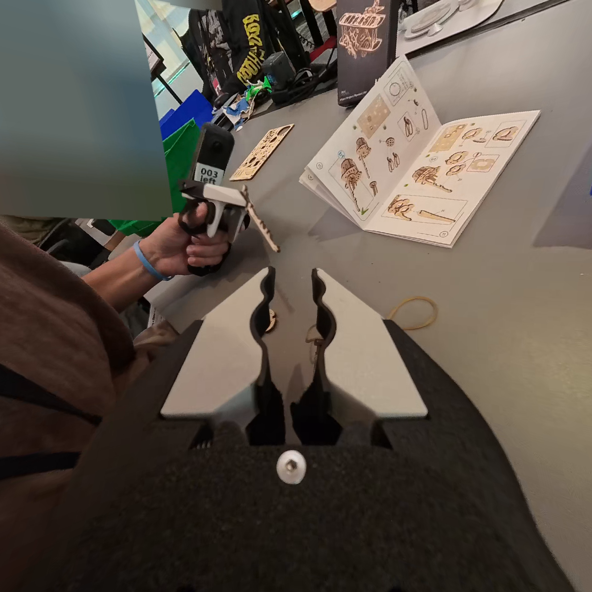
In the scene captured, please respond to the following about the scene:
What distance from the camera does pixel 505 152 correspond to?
22.6cm

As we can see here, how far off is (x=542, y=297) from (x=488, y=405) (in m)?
0.08

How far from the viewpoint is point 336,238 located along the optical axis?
0.29m

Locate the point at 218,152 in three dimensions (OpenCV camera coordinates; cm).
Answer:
(-11.0, -20.3, 35.1)

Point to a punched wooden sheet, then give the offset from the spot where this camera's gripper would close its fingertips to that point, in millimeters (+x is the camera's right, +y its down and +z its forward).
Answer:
(262,152), offset (-72, -300, 392)

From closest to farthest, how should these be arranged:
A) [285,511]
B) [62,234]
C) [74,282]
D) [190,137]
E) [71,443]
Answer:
[285,511], [71,443], [74,282], [190,137], [62,234]

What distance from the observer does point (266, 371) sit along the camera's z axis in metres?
0.08

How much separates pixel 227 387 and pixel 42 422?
0.20 metres

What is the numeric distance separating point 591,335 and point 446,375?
0.14 metres

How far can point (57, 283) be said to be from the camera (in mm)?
258

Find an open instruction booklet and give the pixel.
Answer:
(416, 166)

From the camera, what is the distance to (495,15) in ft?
1.18

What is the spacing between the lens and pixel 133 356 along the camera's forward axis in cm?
34.0

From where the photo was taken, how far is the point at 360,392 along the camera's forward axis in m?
0.07

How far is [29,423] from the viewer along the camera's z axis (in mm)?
169

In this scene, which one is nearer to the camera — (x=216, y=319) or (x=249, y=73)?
(x=216, y=319)

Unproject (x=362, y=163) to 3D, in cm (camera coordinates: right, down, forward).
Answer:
(7.0, -13.8, 25.9)

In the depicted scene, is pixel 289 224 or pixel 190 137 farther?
pixel 190 137

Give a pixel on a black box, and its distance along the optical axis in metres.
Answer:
(365, 48), 0.375 metres

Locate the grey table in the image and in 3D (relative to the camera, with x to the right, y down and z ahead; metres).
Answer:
(480,352), at (0.119, 0.037, 0.161)

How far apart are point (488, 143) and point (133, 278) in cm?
45.2

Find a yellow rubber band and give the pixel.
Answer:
(413, 312)
